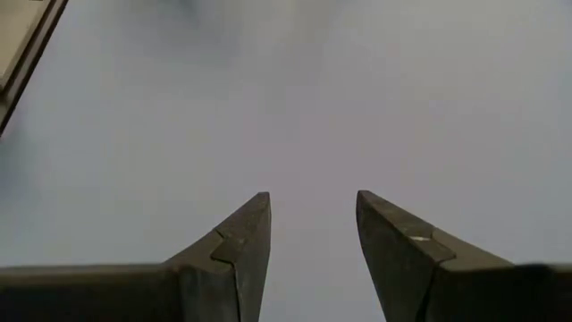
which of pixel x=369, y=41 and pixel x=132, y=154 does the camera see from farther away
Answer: Pixel x=369, y=41
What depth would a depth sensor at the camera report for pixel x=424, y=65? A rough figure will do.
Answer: 0.32 m
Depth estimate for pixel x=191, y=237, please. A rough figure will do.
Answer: 0.22 m
